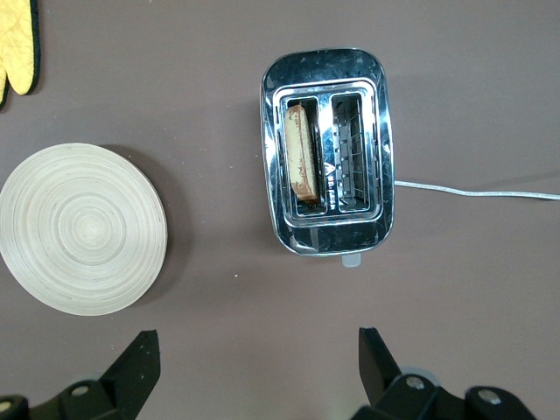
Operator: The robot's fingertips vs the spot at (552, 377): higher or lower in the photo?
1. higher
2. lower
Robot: 1
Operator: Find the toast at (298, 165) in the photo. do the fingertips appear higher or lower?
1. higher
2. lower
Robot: 2
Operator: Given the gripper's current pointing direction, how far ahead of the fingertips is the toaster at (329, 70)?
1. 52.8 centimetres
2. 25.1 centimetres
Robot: 2
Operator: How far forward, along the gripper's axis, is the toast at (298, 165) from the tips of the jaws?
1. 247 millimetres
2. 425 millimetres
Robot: 1
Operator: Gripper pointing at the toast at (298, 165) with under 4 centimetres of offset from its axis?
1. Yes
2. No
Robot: 2
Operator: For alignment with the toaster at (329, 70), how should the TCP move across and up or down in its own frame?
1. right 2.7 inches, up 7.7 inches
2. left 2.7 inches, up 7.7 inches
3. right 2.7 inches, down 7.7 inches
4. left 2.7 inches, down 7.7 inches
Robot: 1
